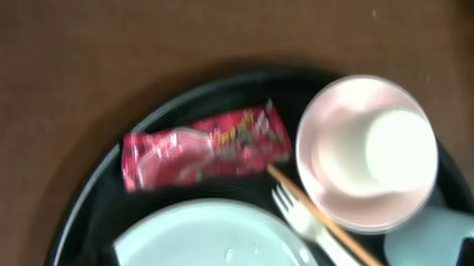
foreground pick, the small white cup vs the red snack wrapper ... The small white cup
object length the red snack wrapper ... 0.13 m
